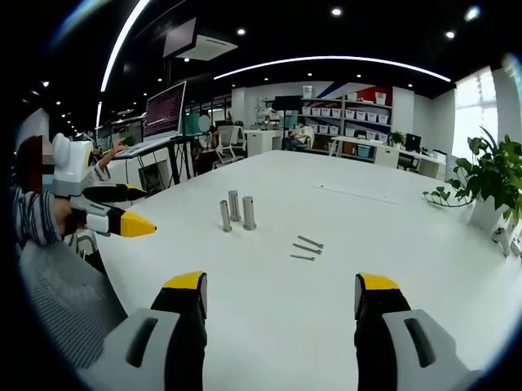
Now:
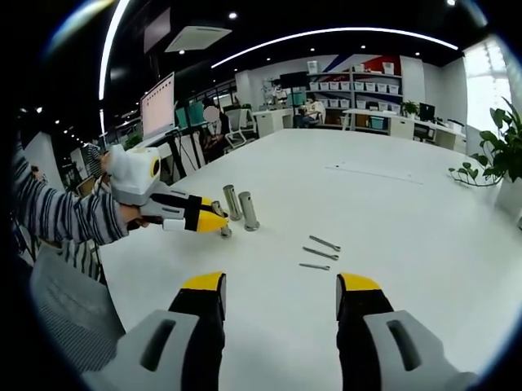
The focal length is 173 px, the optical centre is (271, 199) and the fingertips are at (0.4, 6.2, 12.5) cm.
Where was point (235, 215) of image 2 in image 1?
[235, 217]
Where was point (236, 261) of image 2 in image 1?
[236, 254]
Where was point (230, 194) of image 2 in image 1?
[233, 198]
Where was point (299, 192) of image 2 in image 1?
[289, 204]
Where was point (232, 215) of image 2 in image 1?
[233, 217]
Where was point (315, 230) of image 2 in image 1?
[302, 232]
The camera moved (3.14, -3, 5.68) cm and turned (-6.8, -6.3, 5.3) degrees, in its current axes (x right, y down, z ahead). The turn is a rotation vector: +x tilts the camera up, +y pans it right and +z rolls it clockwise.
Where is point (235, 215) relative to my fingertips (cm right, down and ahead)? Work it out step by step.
In image 1: (235, 217)
Lens distortion: small
With the camera's turn undone = (235, 217) rotated by (6.8, 6.3, -5.3) degrees = (255, 199)
Parallax in x = 255 - 235 = 20 px
Pixels from centre = 255 - 271 = -16 px
Depth = (focal length * move right - pixels from centre * move ahead) / parallax = (173 * 3.14 - (-16) * 5.68) / 20 = (543.22 - (-90.88)) / 20 = 634.1 / 20 = 31.7 cm
Right of the camera = (x - centre x) * depth / focal length = (235 - 271) * 31.7 / 173 = -6.6 cm
Down from the camera = (y - centre y) * depth / focal length = (215 - 199) * 31.7 / 173 = 2.9 cm
From the fingertips = (right, down, depth) - fingertips = (-6.6, 2.9, 31.7) - (0.4, 6.2, 12.5) = (-7.0, -3.3, 19.2) cm
Between the fingers? no
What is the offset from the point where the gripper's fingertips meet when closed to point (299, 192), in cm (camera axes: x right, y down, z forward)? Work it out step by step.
In image 1: (289, 204)
Lens distortion: small
With the camera's turn undone = (289, 204) rotated by (6.8, 6.3, -5.3) degrees = (308, 181)
Parallax in y = 181 - 192 = -11 px
Pixels from centre = 181 - 199 = -18 px
Depth = (focal length * move down - pixels from centre * move ahead) / parallax = (173 * (-3) - (-18) * 5.68) / (-11) = (-519 - (-102.24)) / (-11) = -416.76 / (-11) = 37.9 cm
Right of the camera ≈ 6.3 cm
Down from the camera ≈ -1.5 cm
From the fingertips = (right, down, depth) - fingertips = (6.3, -1.5, 37.9) - (0.4, 6.2, 12.5) = (5.9, -7.7, 25.4) cm
Between the fingers? no
